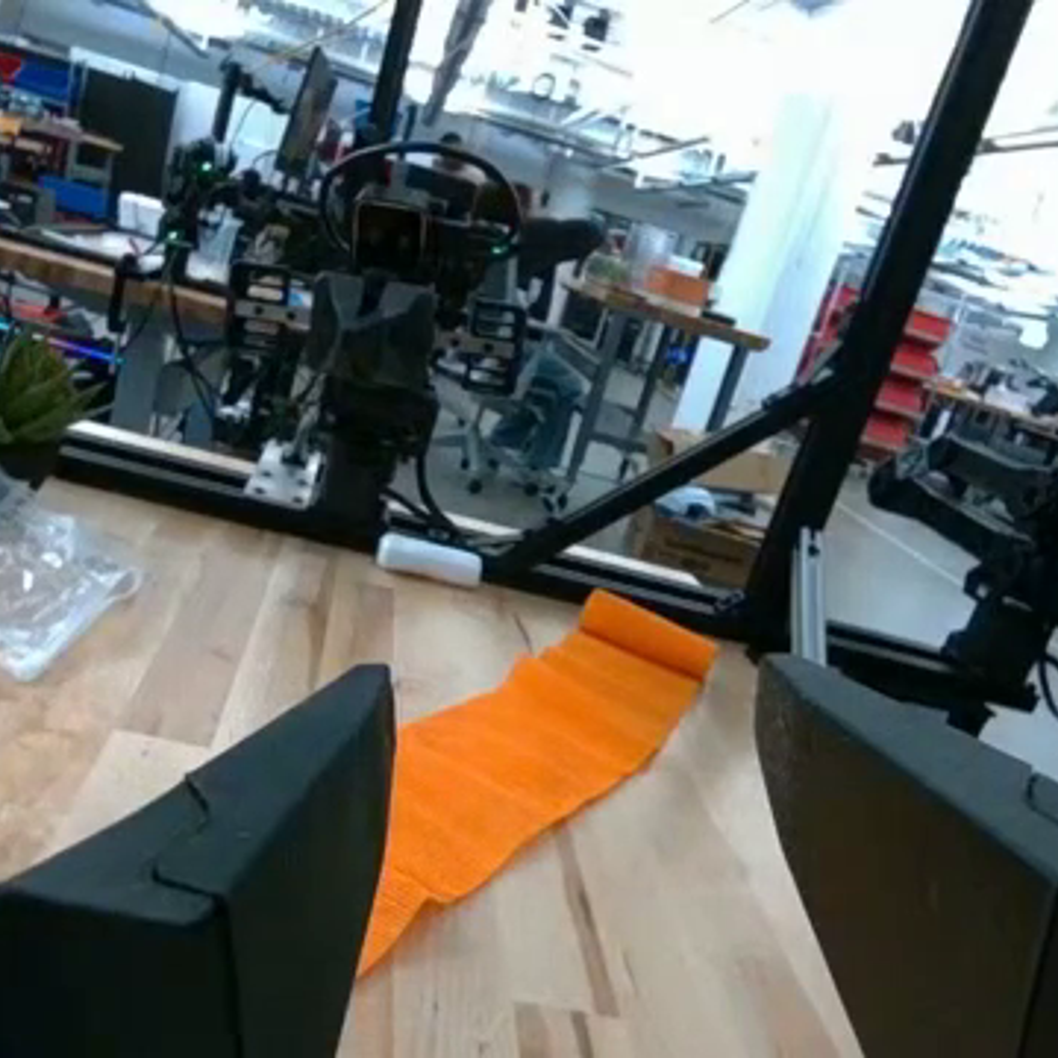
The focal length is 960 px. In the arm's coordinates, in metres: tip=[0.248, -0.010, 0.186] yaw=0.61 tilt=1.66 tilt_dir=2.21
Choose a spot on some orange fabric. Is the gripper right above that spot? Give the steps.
Orange fabric: pixel (533, 747)
Spot straight below the gripper: below the picture
Gap right in the picture ≈ 0.062 m
Gap up in the picture ≈ 0.387 m
Picture right, in the arm's axes = (cos(yaw), sin(yaw)) = (cos(0.61), sin(0.61)) = (0.820, 0.573)
Picture up, in the arm's axes = (-sin(yaw), cos(yaw)) = (-0.573, 0.820)
Move = gap right * picture right + gap up * picture up = 0.062 * (0.820, 0.573) + 0.387 * (-0.573, 0.820) = (-0.171, 0.353) m
Goal = tip + move = (0.248, -0.010) + (-0.171, 0.353) = (0.077, 0.343) m
Length of the move = sqrt((-0.171)^2 + 0.353^2) = 0.392 m
Lined up (within 0.02 m)? 0.392 >= 0.02, so no
